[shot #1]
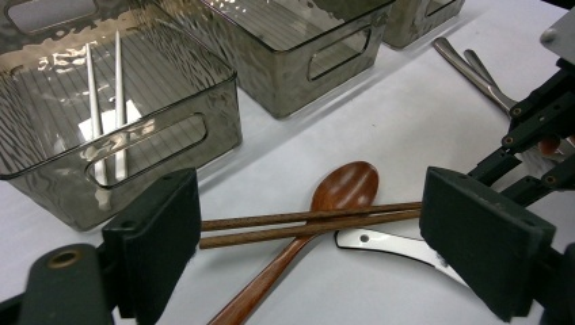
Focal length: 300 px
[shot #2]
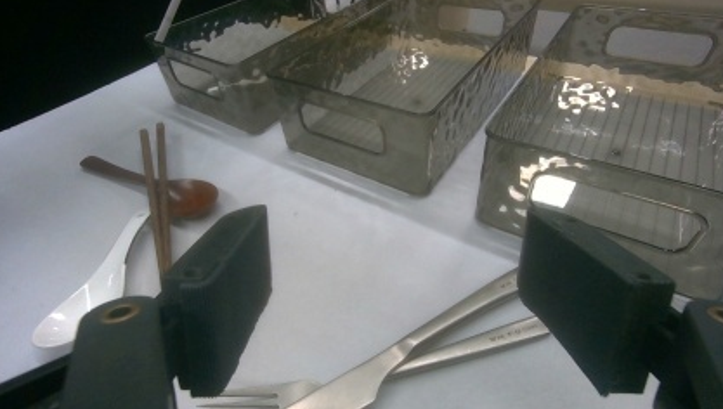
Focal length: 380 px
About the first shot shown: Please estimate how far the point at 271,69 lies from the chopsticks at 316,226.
Roughly 13.4 centimetres.
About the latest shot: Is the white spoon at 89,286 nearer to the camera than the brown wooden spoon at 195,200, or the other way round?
The white spoon.
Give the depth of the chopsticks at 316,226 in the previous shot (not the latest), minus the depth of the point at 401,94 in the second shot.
-20.7 centimetres.
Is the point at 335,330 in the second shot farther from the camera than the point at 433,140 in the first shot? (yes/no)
No.
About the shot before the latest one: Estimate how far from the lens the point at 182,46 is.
Roughly 27.5 centimetres.
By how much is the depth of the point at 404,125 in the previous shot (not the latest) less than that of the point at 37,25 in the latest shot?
26.1 centimetres.
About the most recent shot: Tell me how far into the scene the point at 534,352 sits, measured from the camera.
Roughly 20.7 centimetres.
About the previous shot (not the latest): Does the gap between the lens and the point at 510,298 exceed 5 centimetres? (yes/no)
Yes.
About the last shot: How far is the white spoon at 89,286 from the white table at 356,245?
Roughly 18.4 centimetres.
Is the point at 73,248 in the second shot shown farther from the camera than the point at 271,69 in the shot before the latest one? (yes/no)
Yes.
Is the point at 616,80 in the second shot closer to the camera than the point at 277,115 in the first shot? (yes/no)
No.
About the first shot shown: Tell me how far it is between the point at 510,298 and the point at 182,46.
Roughly 29.2 centimetres.
